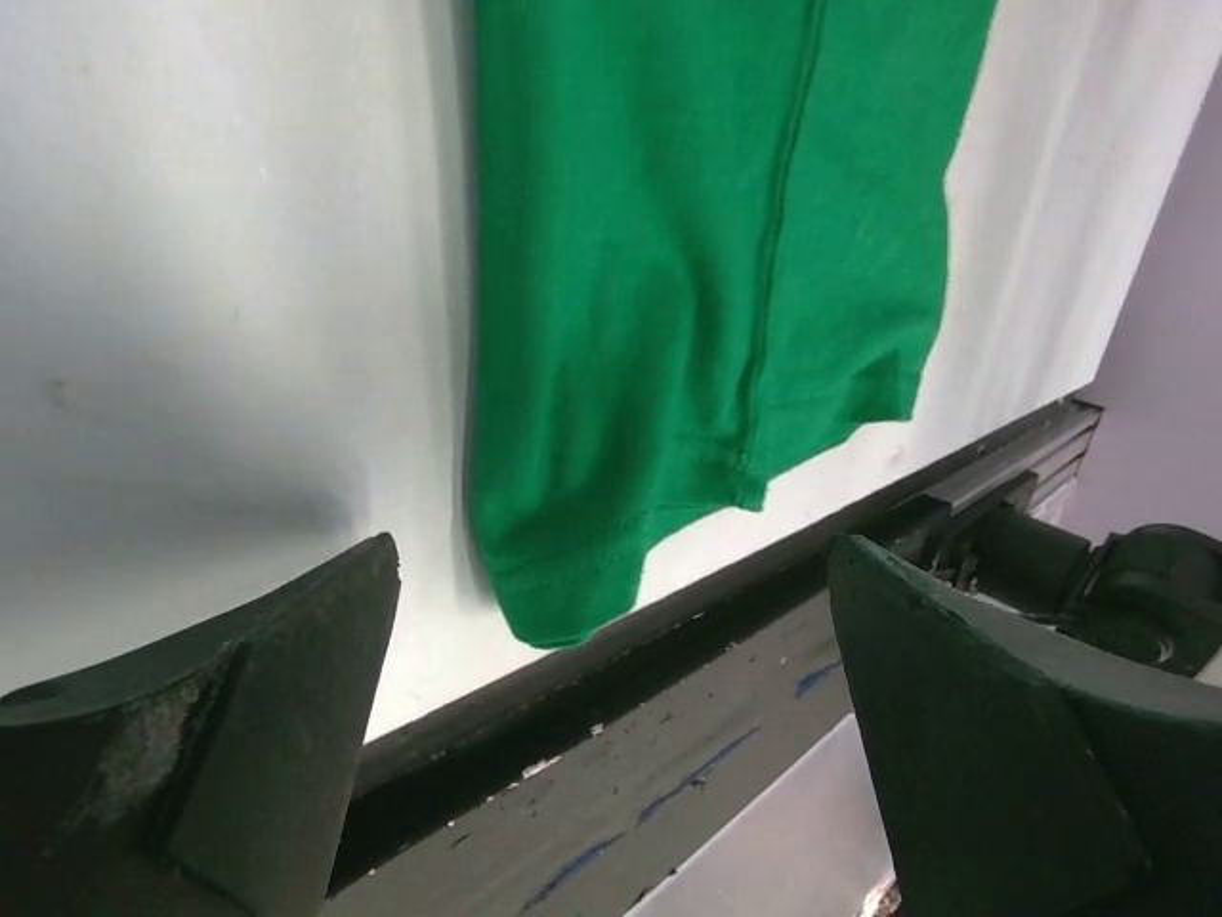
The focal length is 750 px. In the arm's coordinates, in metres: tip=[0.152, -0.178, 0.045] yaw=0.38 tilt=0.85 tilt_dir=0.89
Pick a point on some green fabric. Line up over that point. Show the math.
Green fabric: at (715, 209)
Going straight down, the gripper lands at: (519, 498)
Error right in the image ≈ 0.064 m
Error up in the image ≈ 0.054 m
Image right, in the arm's axes = (cos(yaw), sin(yaw)) = (cos(0.38), sin(0.38)) = (0.929, 0.371)
Image up, in the arm's axes = (-sin(yaw), cos(yaw)) = (-0.371, 0.929)
Move = error right * image right + error up * image up = 0.064 * (0.929, 0.371) + 0.054 * (-0.371, 0.929) = (0.039, 0.074) m
Target = tip + move = (0.152, -0.178) + (0.039, 0.074) = (0.191, -0.104) m
Length of the move = sqrt(0.039^2 + 0.074^2) = 0.084 m
Lined up to begin with (within 0.02 m)? 0.084 >= 0.02, so no
